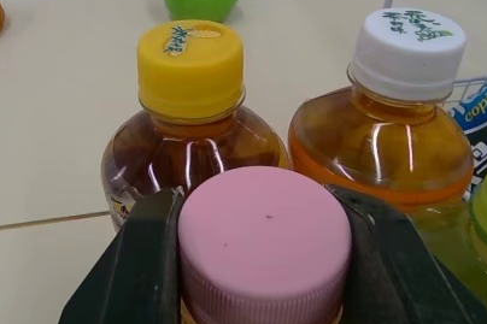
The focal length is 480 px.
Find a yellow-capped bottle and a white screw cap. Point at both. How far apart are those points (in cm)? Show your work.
Yellow-capped bottle: at (193, 131), depth ~ 13.8 cm
White screw cap: at (410, 49), depth ~ 13.0 cm
Offset across the image ~ 6.4 cm
Depth offset = 13.8 - 13.0 = 0.8 cm
Straight-line distance = sqrt(offset across the image**2 + depth offset**2) = sqrt(6.4**2 + 0.8**2) = 6.4 cm
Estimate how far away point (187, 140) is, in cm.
14.1
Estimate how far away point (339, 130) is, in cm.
15.7
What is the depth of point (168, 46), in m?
0.127
